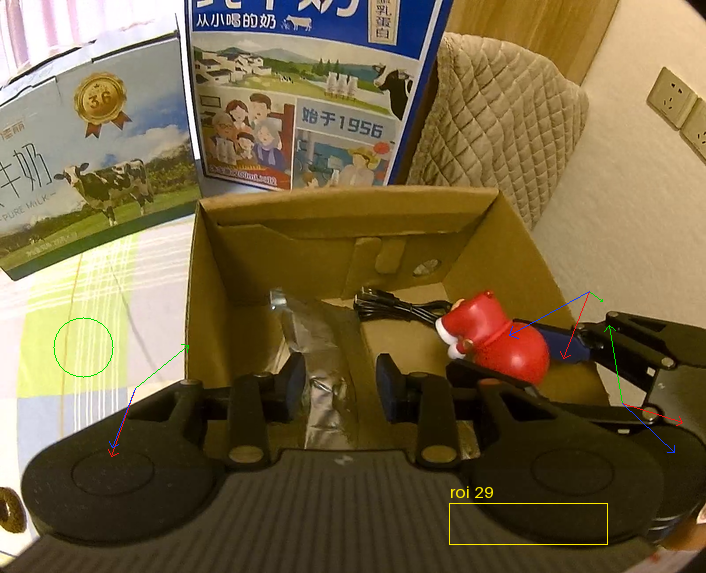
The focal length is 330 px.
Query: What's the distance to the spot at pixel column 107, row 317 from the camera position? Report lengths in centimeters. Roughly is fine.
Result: Looks like 25 cm.
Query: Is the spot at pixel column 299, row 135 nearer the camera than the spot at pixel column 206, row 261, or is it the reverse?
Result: That's the spot at pixel column 206, row 261.
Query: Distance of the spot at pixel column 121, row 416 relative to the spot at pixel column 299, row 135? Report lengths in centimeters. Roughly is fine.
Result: Roughly 29 cm in a straight line.
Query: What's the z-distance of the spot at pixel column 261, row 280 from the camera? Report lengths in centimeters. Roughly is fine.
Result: 25 cm from the camera.
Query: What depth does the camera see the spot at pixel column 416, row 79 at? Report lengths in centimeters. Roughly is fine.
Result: Somewhere near 22 cm.
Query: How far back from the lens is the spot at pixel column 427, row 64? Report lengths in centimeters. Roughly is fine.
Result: Close to 21 cm.
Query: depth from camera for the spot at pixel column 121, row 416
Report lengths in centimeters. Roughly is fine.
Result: Estimated at 6 cm.
